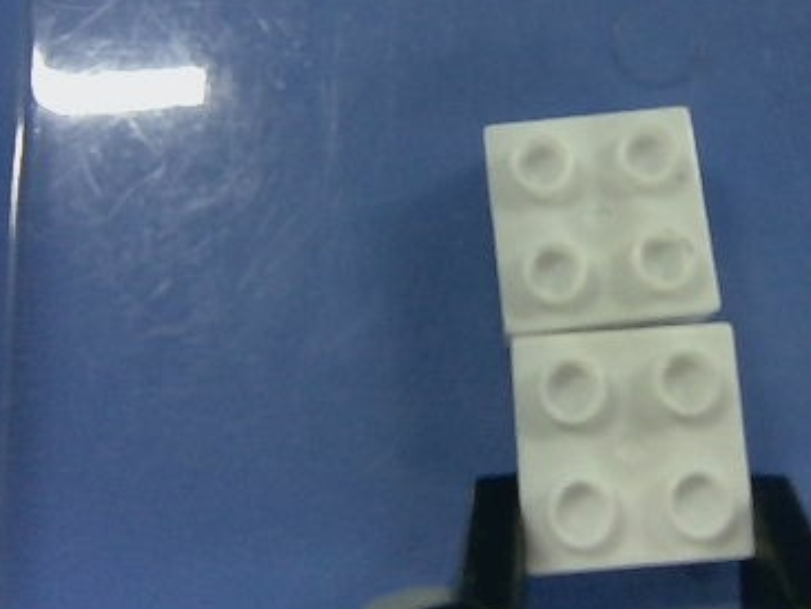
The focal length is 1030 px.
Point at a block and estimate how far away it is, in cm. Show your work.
Position in the image: (632, 463)
Opposite edges: (621, 331), (640, 562)
Size in the image = √((640 - 621)² + (562 - 331)²) = 232 px
Actual size ≈ 3.1 cm
Distance = focal length · actual size / size in the image = 1030 · 3.1 / 232 = 13.8 cm
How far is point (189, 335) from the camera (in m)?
0.165
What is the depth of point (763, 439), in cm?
16.5
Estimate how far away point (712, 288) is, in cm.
14.9
